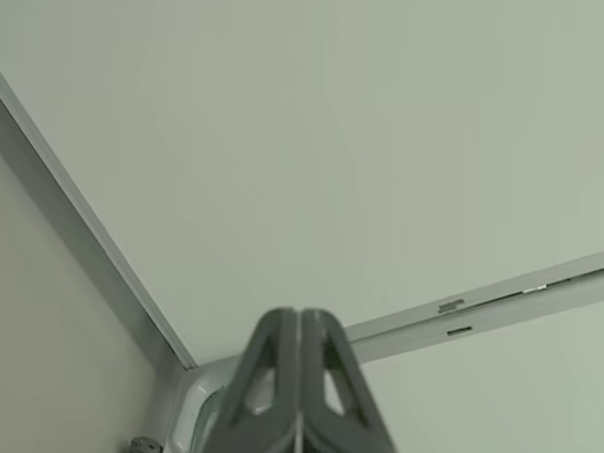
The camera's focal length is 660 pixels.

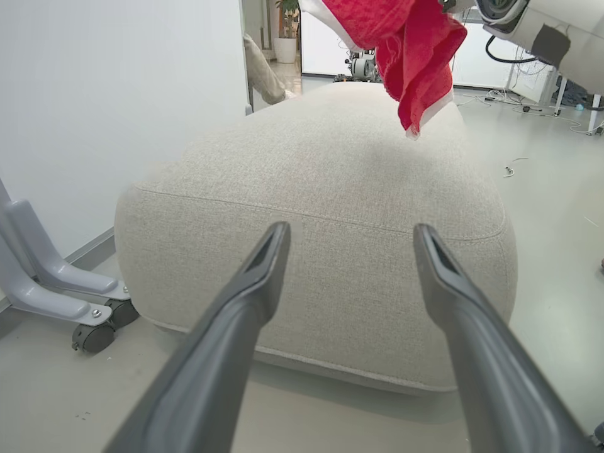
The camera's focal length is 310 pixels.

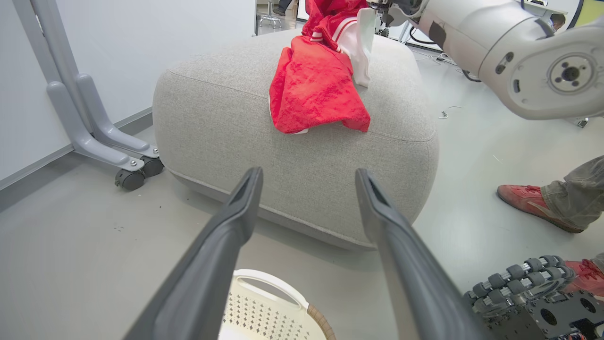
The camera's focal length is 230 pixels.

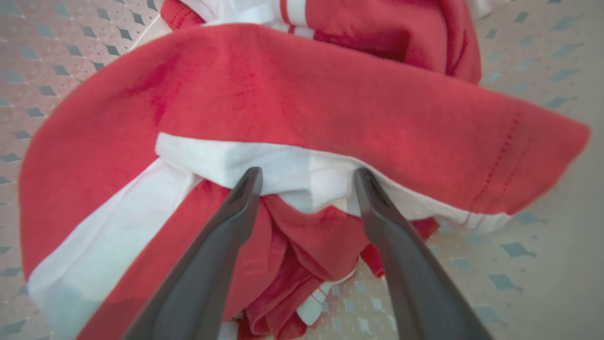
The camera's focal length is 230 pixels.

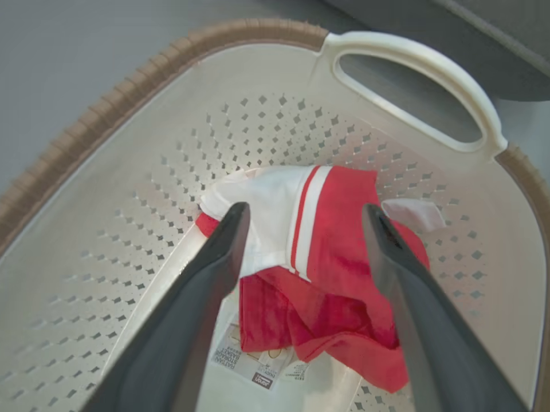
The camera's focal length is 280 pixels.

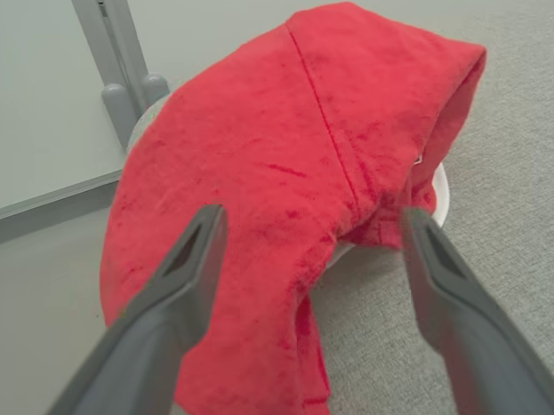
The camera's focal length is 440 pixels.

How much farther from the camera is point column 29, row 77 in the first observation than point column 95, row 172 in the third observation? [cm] 19.2 cm.
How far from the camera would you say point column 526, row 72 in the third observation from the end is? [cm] 11.4 cm.
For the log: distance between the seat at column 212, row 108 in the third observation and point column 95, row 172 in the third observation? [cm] 48.2 cm.
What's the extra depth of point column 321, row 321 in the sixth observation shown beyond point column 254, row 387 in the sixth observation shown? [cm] 5.4 cm.
